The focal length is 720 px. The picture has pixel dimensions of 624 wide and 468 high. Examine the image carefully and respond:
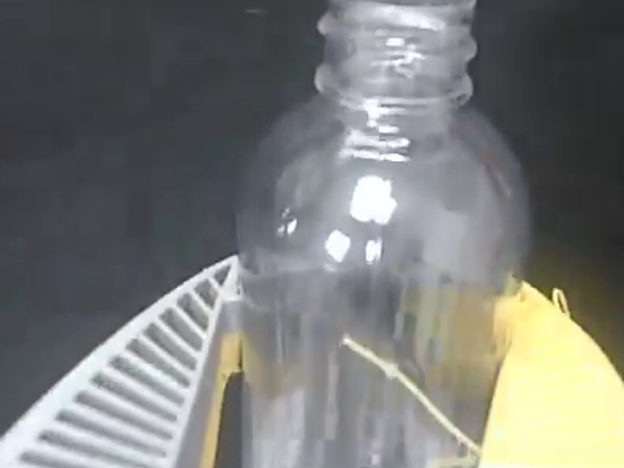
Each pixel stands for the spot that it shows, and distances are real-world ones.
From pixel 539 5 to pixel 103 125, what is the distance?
0.379 feet

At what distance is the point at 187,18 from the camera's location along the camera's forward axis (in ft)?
0.595

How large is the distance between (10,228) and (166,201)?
45mm

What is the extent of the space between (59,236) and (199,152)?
0.153 ft

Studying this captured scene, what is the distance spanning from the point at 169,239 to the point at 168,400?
0.102 m

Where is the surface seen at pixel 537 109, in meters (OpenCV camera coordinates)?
(0.056, -0.031, 0.175)

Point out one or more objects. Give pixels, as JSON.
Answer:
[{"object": "uncapped bottle", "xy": [383, 203]}]

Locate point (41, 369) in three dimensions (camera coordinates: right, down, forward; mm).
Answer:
(-76, 38, 211)

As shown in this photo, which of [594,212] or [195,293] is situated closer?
[195,293]

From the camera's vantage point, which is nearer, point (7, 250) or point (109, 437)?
point (109, 437)

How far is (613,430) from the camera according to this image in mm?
92

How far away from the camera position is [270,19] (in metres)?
0.178

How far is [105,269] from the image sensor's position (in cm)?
20.1

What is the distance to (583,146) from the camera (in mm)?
176

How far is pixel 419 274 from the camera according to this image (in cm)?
10.1

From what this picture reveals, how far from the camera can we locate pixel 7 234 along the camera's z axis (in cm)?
20.2

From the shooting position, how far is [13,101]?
0.193 metres

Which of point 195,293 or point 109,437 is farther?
point 195,293
